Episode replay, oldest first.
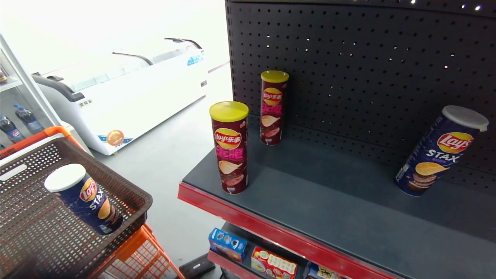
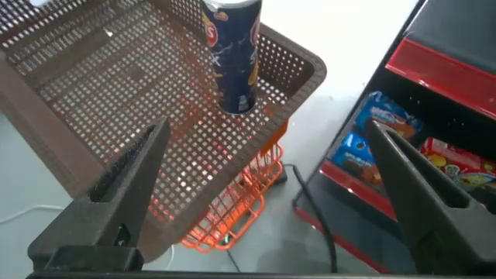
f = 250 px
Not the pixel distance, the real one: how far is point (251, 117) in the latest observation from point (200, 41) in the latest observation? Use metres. roughly 0.187m
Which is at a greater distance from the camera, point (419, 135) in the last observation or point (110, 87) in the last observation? point (419, 135) in the last observation
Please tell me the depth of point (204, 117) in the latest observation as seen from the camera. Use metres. roughly 0.418m
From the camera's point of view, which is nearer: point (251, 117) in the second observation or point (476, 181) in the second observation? point (251, 117) in the second observation
